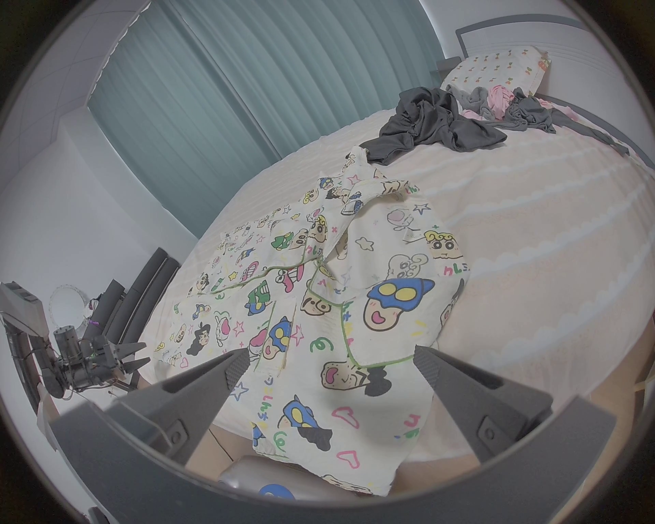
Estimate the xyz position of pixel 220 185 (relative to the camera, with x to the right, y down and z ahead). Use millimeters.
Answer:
(-1128, -812, 1588)

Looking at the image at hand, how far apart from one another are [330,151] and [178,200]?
2.135m

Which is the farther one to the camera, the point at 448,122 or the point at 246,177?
the point at 246,177

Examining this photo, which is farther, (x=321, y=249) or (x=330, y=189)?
(x=330, y=189)

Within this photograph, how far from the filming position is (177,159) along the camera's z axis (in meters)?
1.314

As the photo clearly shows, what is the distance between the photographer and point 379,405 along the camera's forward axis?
9.8 centimetres

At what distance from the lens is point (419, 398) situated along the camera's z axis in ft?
0.298

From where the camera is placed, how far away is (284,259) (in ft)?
0.843

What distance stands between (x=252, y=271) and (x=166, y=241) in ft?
8.080

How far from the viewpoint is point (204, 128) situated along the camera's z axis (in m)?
1.141

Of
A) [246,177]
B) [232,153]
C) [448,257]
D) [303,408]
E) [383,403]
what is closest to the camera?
[383,403]

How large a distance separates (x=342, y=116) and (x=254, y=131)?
0.743 meters

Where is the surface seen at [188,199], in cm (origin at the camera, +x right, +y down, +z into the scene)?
(-165.7, -75.2, 168.6)

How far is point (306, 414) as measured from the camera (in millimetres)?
114

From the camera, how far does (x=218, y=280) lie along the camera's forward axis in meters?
0.352

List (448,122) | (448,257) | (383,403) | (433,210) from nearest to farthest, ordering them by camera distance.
(383,403) → (448,257) → (433,210) → (448,122)

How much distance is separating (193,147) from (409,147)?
194.6 centimetres

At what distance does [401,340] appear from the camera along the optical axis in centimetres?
10.8

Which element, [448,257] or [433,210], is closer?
[448,257]

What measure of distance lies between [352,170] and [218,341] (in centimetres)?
34.8

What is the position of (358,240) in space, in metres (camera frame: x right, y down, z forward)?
(0.037, -0.027, 0.212)

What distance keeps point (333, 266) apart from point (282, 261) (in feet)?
0.276

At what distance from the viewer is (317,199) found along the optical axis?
1.192 ft
